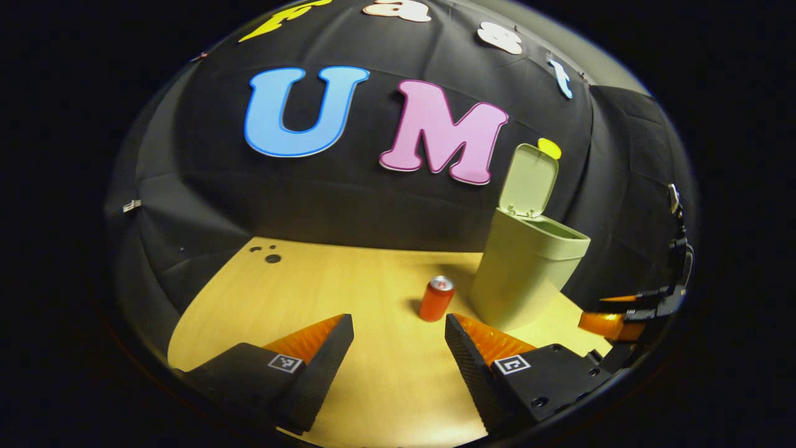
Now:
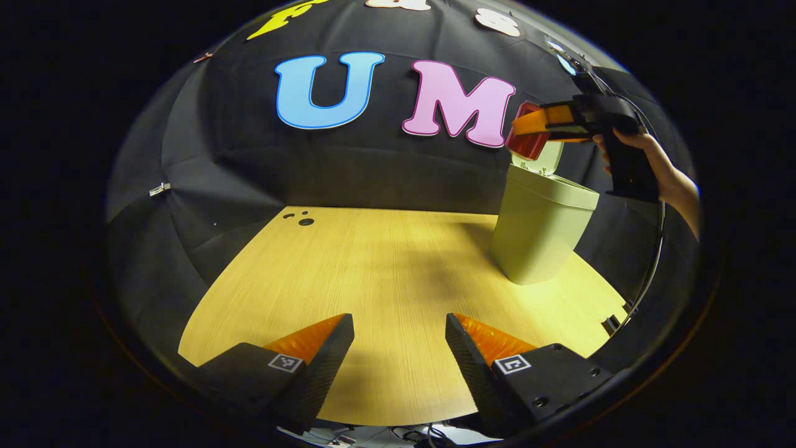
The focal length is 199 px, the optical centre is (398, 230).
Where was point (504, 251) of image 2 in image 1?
[483, 297]
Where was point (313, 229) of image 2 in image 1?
[281, 265]
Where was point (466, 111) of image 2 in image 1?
[451, 143]
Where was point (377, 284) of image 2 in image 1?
hidden
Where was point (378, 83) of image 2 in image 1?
[357, 105]
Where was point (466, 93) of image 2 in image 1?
[454, 122]
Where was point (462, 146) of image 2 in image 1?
[444, 183]
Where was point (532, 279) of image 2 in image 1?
[511, 325]
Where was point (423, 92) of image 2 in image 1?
[407, 119]
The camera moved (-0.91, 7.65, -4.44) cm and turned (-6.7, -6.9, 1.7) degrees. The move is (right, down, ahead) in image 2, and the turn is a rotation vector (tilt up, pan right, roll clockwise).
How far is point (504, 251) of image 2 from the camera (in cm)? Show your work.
Match in image 1: (483, 297)
Lens distortion: too large to triangulate
Depth by eye ≈ 47.1 cm
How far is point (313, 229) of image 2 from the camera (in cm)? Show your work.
Match in image 1: (281, 265)
Lens distortion: too large to triangulate
Depth by eye ≈ 57.7 cm
